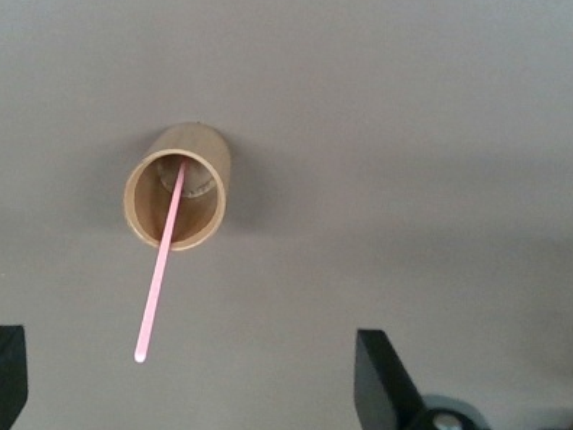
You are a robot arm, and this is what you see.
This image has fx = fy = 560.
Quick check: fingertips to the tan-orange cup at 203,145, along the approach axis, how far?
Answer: 30.5cm.
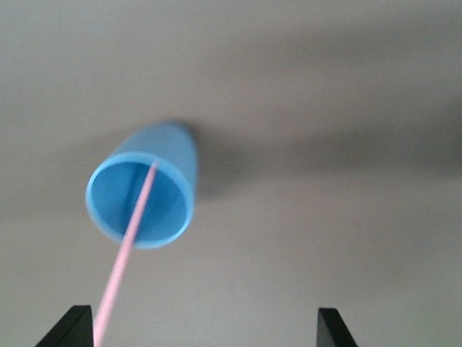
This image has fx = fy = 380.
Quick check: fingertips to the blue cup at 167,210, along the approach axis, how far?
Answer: 16.7cm.
